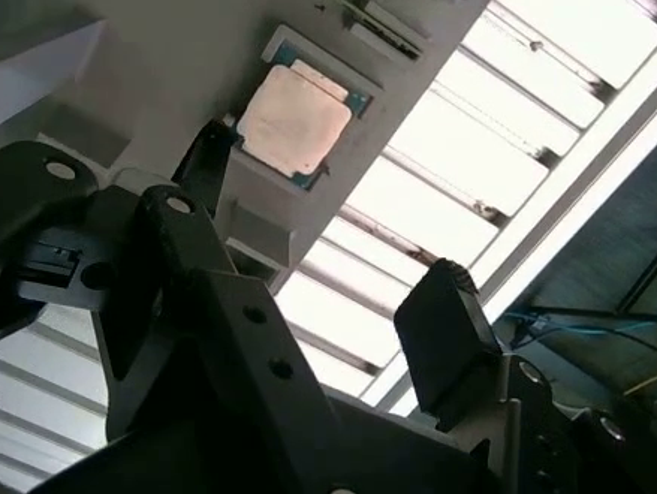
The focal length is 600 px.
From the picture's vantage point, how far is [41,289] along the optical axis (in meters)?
0.098

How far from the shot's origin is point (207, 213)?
0.115m

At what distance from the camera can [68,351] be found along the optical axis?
350 mm

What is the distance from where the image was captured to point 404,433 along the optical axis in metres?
0.093

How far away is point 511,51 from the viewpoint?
0.940ft

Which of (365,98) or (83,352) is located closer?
(365,98)

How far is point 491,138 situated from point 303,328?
0.488ft

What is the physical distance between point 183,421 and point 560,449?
0.062 meters

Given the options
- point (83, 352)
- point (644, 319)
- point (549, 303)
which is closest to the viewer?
point (83, 352)

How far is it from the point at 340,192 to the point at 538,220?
0.109 metres

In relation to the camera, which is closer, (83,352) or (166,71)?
(166,71)

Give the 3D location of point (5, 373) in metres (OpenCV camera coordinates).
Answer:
(-0.202, 0.079, 0.355)

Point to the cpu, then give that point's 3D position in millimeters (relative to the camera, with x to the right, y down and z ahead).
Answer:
(294, 122), at (-16, -57, 273)

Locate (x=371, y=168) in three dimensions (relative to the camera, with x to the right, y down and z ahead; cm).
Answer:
(2.2, -4.0, 30.8)

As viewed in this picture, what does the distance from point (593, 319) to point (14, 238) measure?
1.333m

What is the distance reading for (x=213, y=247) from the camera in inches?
4.14

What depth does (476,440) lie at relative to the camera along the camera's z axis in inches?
4.09

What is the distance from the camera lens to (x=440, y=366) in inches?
5.37
